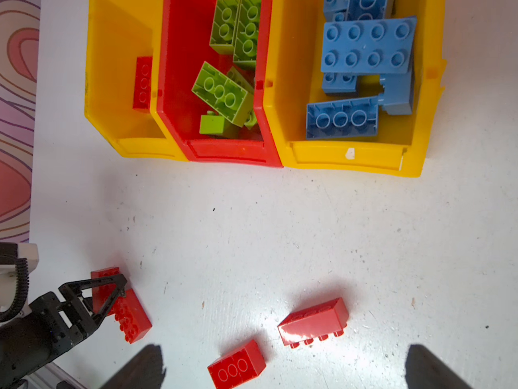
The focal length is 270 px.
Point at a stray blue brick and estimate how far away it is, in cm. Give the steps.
Location: (365, 47)
Endpoints: (323, 47), (412, 44)
Size in the image = sqrt((412 - 323)^2 + (47 - 44)^2) = 89 px
Real size ≈ 6.2 cm
Distance from the camera = focal length * real size / size in the image = 270 * 6.2 / 89 = 18.8 cm
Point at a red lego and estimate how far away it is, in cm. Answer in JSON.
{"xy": [241, 366], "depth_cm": 29.7}
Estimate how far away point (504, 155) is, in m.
0.213
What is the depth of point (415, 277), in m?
0.241
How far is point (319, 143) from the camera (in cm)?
22.9
